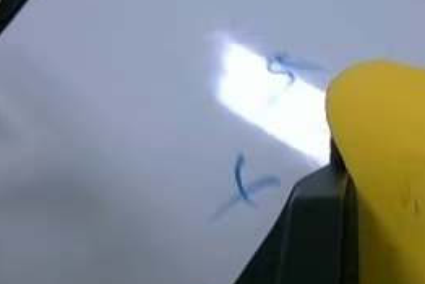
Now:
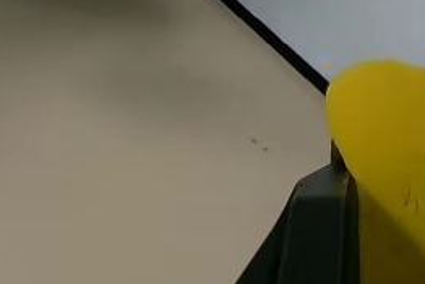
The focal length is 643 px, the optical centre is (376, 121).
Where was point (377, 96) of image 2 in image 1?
moved
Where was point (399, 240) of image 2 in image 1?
moved
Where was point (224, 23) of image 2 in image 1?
out of view
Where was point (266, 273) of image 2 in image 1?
on the gripper
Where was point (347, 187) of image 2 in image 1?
on the gripper
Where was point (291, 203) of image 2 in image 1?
on the gripper
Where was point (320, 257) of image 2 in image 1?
on the gripper
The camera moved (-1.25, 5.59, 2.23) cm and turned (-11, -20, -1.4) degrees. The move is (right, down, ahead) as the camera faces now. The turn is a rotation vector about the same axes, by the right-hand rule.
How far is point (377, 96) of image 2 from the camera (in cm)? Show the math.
Match in image 1: it moved, so can't triangulate
Estimated depth ~ 9.8 cm
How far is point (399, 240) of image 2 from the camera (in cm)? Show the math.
Match in image 1: it moved, so can't triangulate
Estimated depth ~ 8.8 cm
